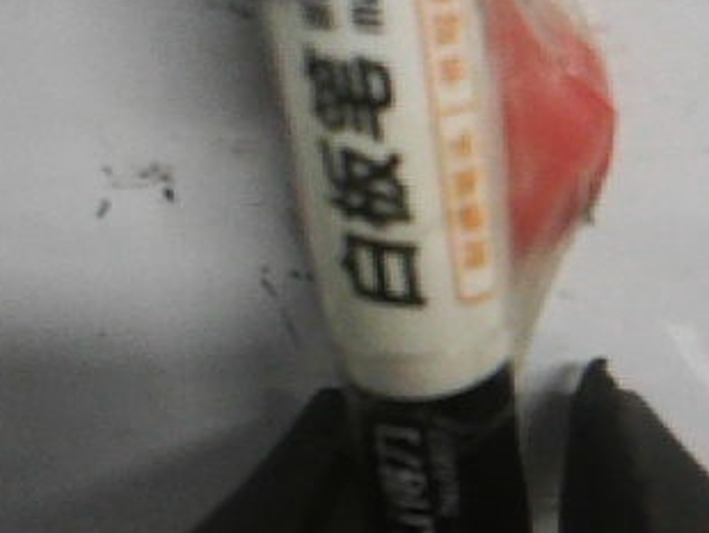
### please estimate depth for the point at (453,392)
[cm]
9.5

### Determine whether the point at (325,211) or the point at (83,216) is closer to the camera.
point at (325,211)

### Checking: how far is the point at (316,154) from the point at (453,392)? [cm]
2.4

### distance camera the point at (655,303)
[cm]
11.3

